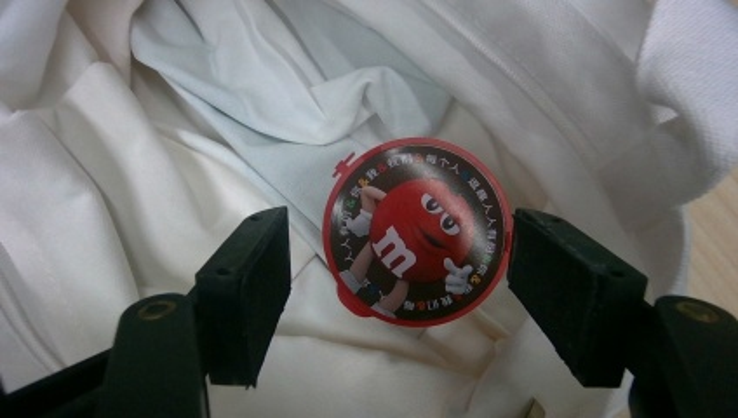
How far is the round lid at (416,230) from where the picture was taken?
12 cm or so.
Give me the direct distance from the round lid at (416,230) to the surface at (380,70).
Looks like 9 cm.
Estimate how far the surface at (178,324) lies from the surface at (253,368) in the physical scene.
Roughly 2 cm in a straight line.
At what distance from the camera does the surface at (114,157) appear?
I'd say 18 cm.
